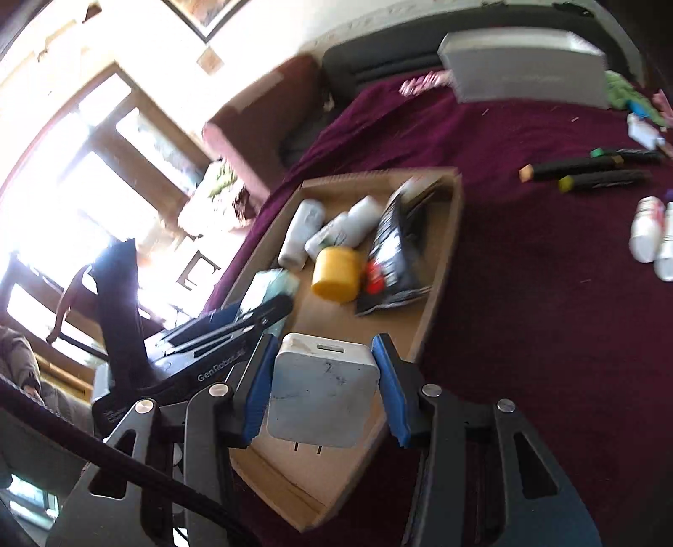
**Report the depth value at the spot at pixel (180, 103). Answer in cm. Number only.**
207.8

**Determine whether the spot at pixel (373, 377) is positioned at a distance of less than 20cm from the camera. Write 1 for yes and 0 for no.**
1

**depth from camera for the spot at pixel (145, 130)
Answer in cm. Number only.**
210.6

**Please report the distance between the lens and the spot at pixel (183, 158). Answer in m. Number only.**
2.589

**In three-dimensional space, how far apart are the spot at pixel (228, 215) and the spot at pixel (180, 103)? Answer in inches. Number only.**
72.2

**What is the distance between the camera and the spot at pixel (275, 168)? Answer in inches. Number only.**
51.4

